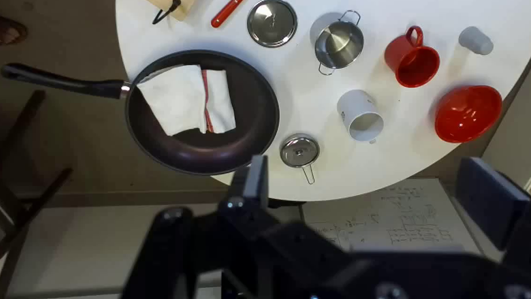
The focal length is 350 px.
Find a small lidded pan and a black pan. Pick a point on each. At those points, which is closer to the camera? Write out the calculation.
Small lidded pan: pixel (299, 151), depth ≈ 86.8 cm
Black pan: pixel (258, 82), depth ≈ 72.4 cm
Compare the depths: 72.4 < 86.8
Closer to the camera: black pan
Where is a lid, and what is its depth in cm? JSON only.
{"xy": [272, 22], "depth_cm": 67.5}
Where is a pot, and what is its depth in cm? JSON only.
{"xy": [340, 44], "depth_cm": 66.3}
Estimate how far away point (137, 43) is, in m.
0.665
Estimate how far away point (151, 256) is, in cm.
8.9
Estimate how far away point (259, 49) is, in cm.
70.4
